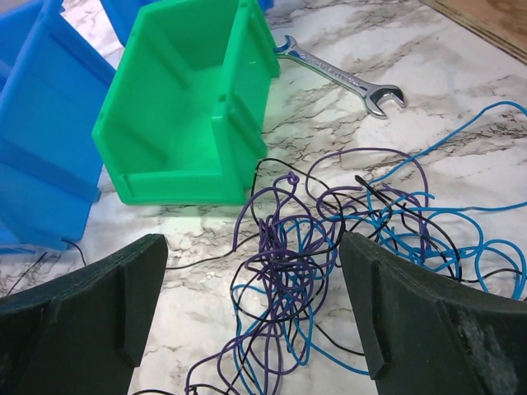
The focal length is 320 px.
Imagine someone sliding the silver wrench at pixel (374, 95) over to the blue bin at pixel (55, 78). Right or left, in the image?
Left

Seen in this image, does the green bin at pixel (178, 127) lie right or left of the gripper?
Left

